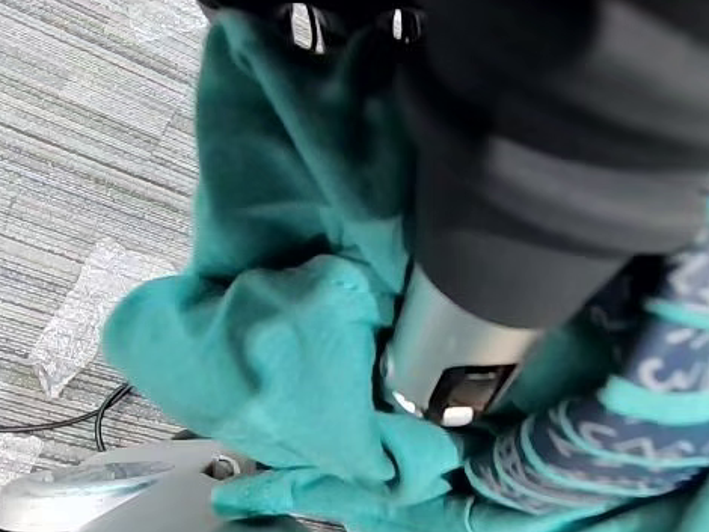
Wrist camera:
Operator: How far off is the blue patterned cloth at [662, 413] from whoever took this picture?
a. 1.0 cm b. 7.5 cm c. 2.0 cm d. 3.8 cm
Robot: b
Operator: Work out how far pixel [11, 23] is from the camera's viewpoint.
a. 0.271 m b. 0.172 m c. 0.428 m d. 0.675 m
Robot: d
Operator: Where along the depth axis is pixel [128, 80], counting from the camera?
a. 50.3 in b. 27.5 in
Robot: b
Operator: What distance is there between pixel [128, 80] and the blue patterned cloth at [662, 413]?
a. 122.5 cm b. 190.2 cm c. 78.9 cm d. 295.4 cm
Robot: c
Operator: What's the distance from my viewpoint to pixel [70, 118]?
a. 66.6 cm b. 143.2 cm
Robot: a
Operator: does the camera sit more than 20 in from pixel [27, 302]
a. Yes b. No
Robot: a
